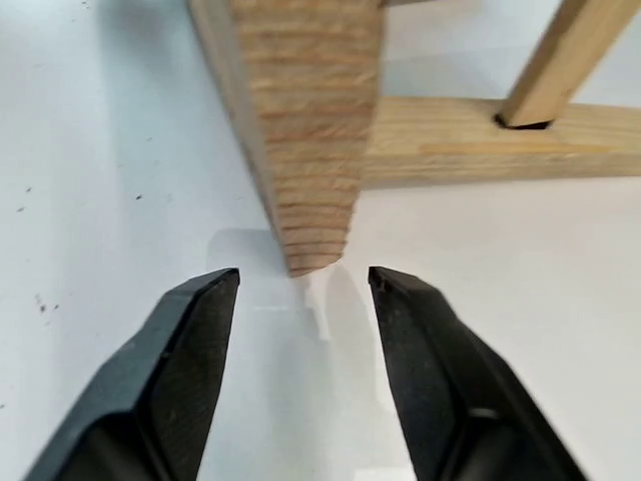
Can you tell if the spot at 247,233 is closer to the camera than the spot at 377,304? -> no
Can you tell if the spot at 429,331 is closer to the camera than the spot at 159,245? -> yes
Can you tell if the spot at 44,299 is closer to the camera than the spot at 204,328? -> no
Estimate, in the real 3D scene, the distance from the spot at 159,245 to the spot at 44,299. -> 4.4 centimetres
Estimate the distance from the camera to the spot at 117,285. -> 11.7 centimetres
